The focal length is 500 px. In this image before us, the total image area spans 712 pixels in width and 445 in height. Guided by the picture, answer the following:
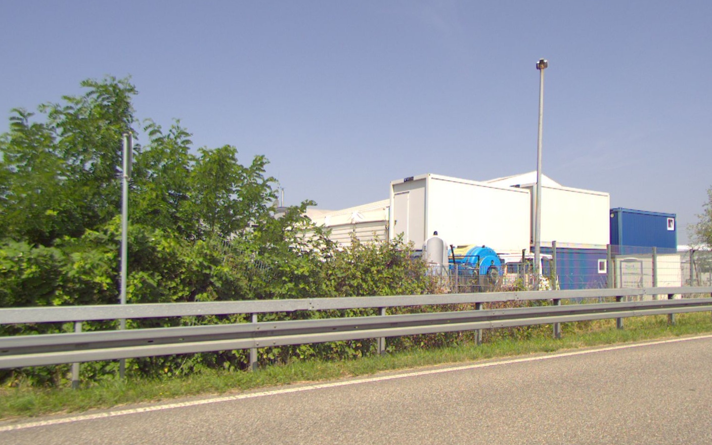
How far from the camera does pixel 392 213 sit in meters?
20.9

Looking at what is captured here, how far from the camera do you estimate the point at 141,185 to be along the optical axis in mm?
8992

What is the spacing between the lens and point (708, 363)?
6.91 metres

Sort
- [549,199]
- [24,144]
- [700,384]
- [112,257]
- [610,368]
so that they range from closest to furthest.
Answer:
[700,384], [610,368], [112,257], [24,144], [549,199]

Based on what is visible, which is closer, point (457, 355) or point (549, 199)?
point (457, 355)

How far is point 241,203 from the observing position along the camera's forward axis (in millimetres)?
8929

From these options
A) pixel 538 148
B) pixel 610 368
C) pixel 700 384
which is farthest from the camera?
pixel 538 148

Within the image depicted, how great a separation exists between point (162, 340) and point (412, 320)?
3.57 m

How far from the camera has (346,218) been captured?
2363 centimetres

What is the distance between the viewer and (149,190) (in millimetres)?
7775

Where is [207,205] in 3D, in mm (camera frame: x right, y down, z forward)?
(-3040, -330, 10174)

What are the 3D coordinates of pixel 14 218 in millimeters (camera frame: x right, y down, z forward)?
(-5392, -63, 7864)

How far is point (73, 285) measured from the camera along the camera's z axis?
6629 millimetres

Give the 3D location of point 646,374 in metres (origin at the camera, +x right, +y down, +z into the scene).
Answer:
(3.61, 1.83, 6.11)

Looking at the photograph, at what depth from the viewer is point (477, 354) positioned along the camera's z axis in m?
7.27

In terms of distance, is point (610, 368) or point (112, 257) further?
point (112, 257)

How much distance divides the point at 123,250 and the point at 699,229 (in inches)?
788

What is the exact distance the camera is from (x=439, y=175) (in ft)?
64.1

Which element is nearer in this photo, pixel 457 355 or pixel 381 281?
pixel 457 355

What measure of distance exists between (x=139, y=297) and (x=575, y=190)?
74.0ft

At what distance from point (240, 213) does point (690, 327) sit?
9.55 meters

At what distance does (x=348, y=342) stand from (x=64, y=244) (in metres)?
4.81

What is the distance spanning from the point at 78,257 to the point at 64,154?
2966mm
